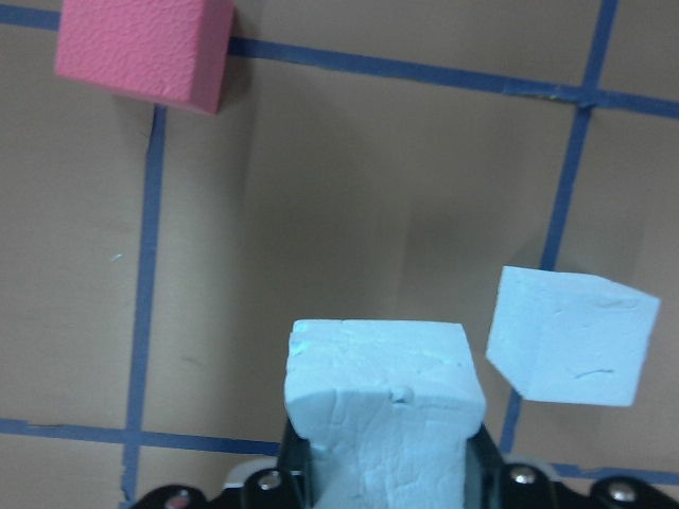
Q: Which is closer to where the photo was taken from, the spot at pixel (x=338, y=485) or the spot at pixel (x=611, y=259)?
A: The spot at pixel (x=338, y=485)
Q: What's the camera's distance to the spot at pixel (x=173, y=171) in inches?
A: Approximately 11.1 inches
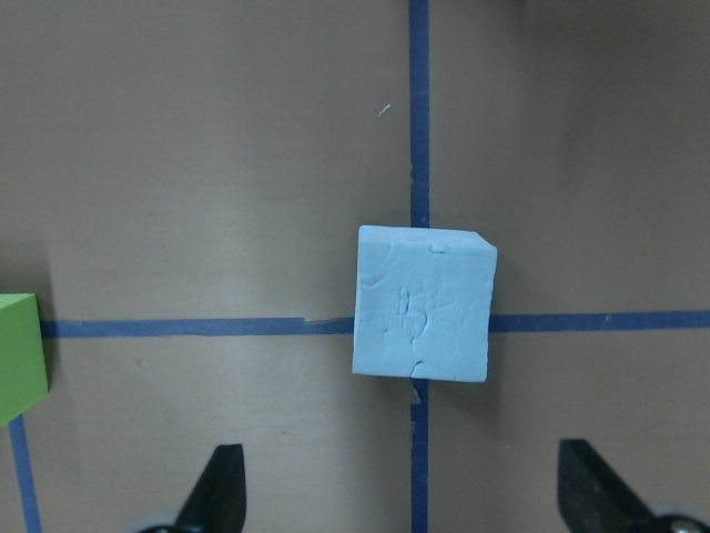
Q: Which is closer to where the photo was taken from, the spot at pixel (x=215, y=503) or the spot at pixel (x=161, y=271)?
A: The spot at pixel (x=215, y=503)
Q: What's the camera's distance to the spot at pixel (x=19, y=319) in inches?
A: Approximately 10.8 inches
